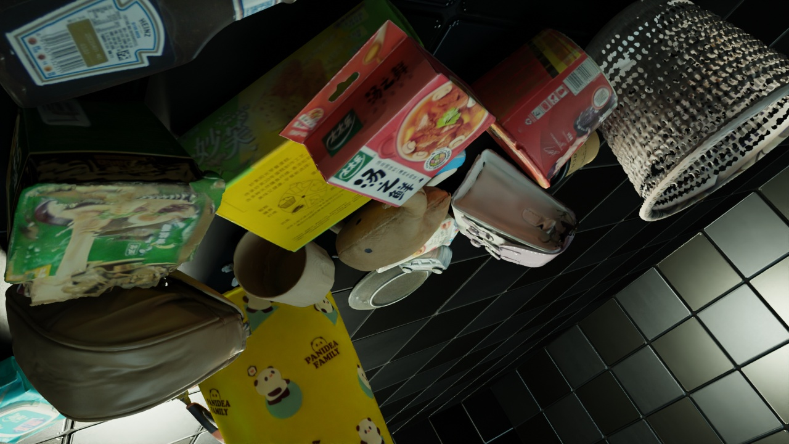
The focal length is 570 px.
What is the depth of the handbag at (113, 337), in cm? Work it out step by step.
Edge pixels: (13, 355), (248, 334)
Actual size across the line of sight ≈ 19.4 cm
Size in pixels = √((248 - 13)² + (355 - 334)²) = 236 px
Distance = focal length · actual size / size in pixels = 570 · 19.4 / 236 = 46.9 cm
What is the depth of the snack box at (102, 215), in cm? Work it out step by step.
Edge pixels: (6, 192), (223, 192)
Actual size across the line of sight ≈ 14.5 cm
Size in pixels = 223 - 6 = 217 px
Distance = focal length · actual size / size in pixels = 570 · 14.5 / 217 = 38.1 cm
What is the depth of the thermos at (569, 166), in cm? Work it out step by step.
Edge pixels: (600, 137), (549, 192)
Actual size across the line of sight ≈ 9.9 cm
Size in pixels = √((600 - 549)² + (192 - 137)²) = 75 px
Distance = focal length · actual size / size in pixels = 570 · 9.9 / 75 = 75.2 cm
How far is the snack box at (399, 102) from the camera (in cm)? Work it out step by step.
Edge pixels: (442, 63), (327, 182)
Actual size across the line of sight ≈ 12.4 cm
Size in pixels = √((442 - 327)² + (182 - 63)²) = 165 px
Distance = focal length · actual size / size in pixels = 570 · 12.4 / 165 = 42.8 cm
